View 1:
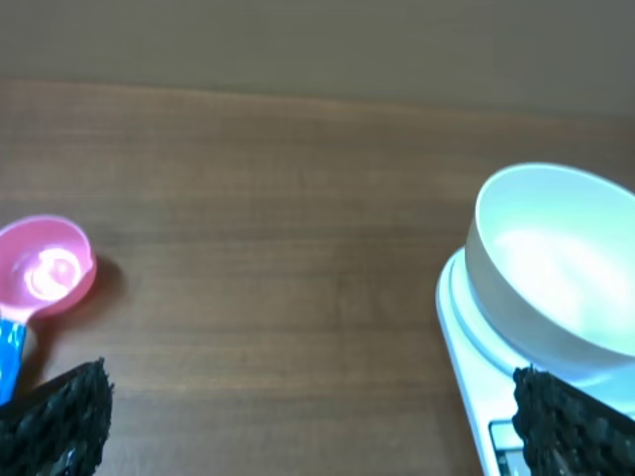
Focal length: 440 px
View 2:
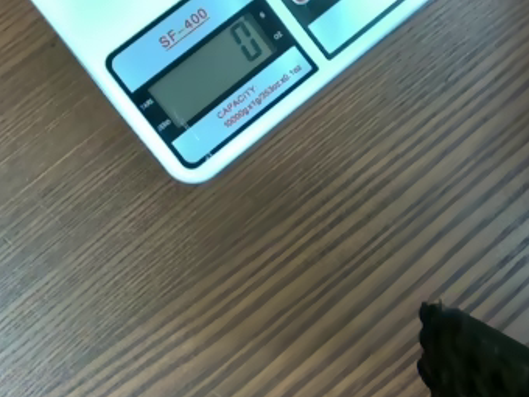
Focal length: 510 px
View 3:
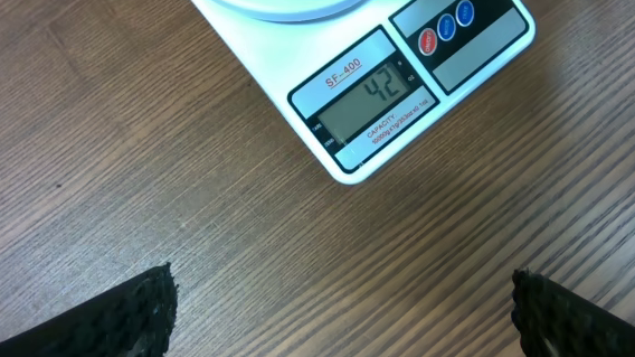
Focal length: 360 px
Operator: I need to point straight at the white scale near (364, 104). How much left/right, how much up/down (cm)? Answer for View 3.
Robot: Right: 0.6 centimeters and up: 1.2 centimeters
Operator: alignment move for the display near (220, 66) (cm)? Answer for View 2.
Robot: Right: 0.9 centimeters and up: 1.4 centimeters
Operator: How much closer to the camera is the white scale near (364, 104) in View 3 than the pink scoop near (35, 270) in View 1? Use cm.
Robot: 12.9 centimeters
